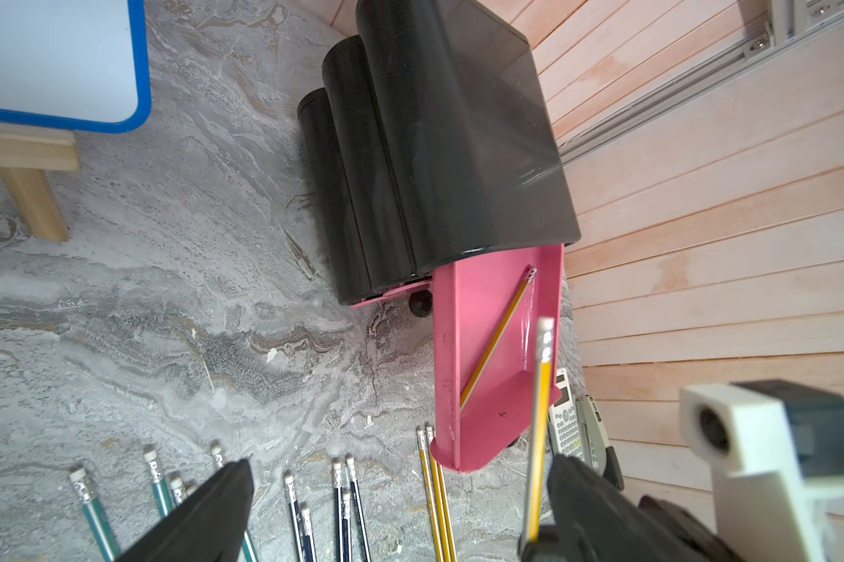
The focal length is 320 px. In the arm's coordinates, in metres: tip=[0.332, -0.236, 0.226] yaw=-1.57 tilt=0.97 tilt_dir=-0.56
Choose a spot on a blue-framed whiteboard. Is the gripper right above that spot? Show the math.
Blue-framed whiteboard: at (50, 60)
Where the gripper would land: (237, 424)
Gap right in the picture ≈ -0.122 m
Gap up in the picture ≈ 0.152 m
Picture right, in the arm's axes = (cos(yaw), sin(yaw)) = (cos(-1.57), sin(-1.57)) = (0.001, -1.000)
Picture up, in the arm's axes = (-sin(yaw), cos(yaw)) = (1.000, 0.001)
Move = gap right × picture right + gap up × picture up = -0.122 × (0.001, -1.000) + 0.152 × (1.000, 0.001) = (0.152, 0.122) m
Target = tip + move = (0.332, -0.236) + (0.152, 0.122) = (0.484, -0.114) m
Distance to move = √(0.152² + 0.122²) = 0.195 m
Lined up (within 0.02 m)? 0.195 ≥ 0.02, so no
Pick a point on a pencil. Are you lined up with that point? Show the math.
Pencil: at (530, 270)
Where the gripper would land: (237, 424)
Gap right in the picture ≈ 0.229 m
Gap up in the picture ≈ 0.134 m
Picture right, in the arm's axes = (cos(yaw), sin(yaw)) = (cos(-1.57), sin(-1.57)) = (0.001, -1.000)
Picture up, in the arm's axes = (-sin(yaw), cos(yaw)) = (1.000, 0.001)
Move = gap right × picture right + gap up × picture up = 0.229 × (0.001, -1.000) + 0.134 × (1.000, 0.001) = (0.134, -0.229) m
Target = tip + move = (0.332, -0.236) + (0.134, -0.229) = (0.466, -0.465) m
Distance to move = √(0.134² + (-0.229)²) = 0.265 m
Lined up (within 0.02 m)? 0.265 ≥ 0.02, so no
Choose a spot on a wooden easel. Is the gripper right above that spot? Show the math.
Wooden easel: at (25, 150)
Where the gripper would land: (237, 424)
Gap right in the picture ≈ -0.128 m
Gap up in the picture ≈ 0.123 m
Picture right, in the arm's axes = (cos(yaw), sin(yaw)) = (cos(-1.57), sin(-1.57)) = (0.001, -1.000)
Picture up, in the arm's axes = (-sin(yaw), cos(yaw)) = (1.000, 0.001)
Move = gap right × picture right + gap up × picture up = -0.128 × (0.001, -1.000) + 0.123 × (1.000, 0.001) = (0.123, 0.128) m
Target = tip + move = (0.332, -0.236) + (0.123, 0.128) = (0.455, -0.108) m
Distance to move = √(0.123² + 0.128²) = 0.178 m
Lined up (within 0.02 m)? 0.178 ≥ 0.02, so no
